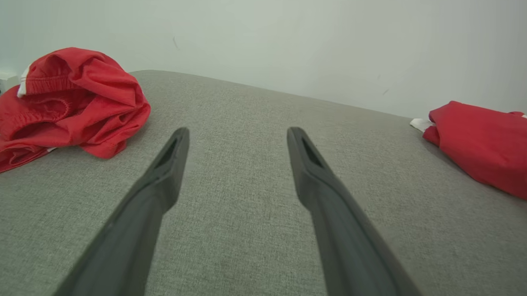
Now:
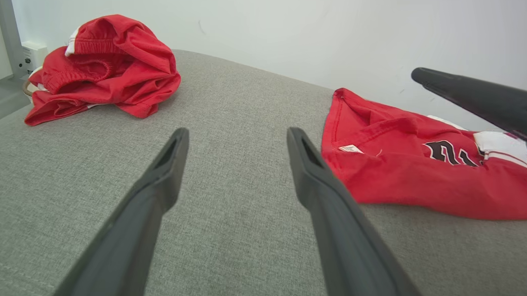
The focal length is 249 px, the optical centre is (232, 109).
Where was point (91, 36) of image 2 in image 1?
[43, 74]
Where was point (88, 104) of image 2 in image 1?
[47, 148]
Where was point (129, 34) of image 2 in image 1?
[86, 67]
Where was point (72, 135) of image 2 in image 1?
[29, 187]
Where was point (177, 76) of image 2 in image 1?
[146, 106]
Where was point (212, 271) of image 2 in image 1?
out of view
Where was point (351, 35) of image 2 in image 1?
[328, 40]
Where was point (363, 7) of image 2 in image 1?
[338, 12]
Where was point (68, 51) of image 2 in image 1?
[19, 92]
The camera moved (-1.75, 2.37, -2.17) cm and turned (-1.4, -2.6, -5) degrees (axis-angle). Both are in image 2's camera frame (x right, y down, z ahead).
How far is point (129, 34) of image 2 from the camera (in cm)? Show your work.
Match in image 1: (86, 67)
Lens distortion: small
Without the rotation = (86, 67) rotated by (1.4, 2.6, 5) degrees = (104, 50)
Parallax in x = 104 − 129 = -25 px
Pixels from centre = 104 − 232 = -128 px
Depth = (focal length × move right − pixels from centre × move ahead) / parallax = (249 × (-1.75) − (-128) × (-2.17)) / (-25) = (-435.75 − 277.76) / (-25) = -713.51 / (-25) = 28.5 cm
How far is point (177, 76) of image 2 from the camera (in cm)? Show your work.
Match in image 1: (146, 106)
Lens distortion: small
Without the rotation = (146, 106) rotated by (1.4, 2.6, 5) degrees = (159, 93)
Parallax in x = 159 − 177 = -18 px
Pixels from centre = 159 − 232 = -73 px
Depth = (focal length × move right − pixels from centre × move ahead) / parallax = (249 × (-1.75) − (-73) × (-2.17)) / (-18) = (-435.75 − 158.41) / (-18) = -594.16 / (-18) = 33.0 cm
